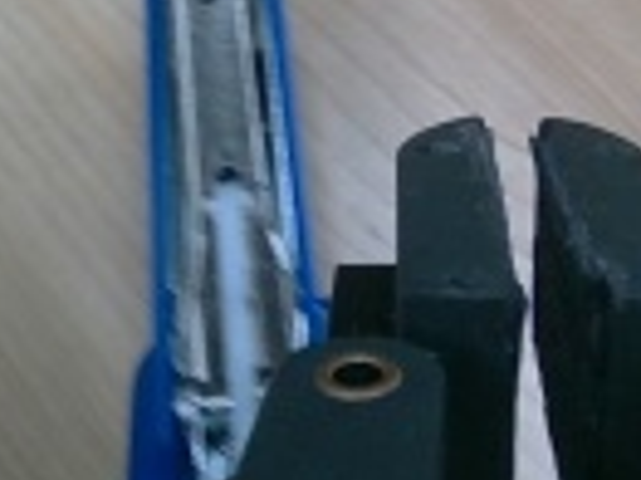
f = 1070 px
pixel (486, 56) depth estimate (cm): 22.2
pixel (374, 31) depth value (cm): 23.1
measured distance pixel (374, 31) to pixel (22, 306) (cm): 9.2
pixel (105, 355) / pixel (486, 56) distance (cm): 9.7
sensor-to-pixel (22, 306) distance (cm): 21.1
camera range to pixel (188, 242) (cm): 17.3
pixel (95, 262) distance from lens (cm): 21.4
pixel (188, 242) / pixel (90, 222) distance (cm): 5.2
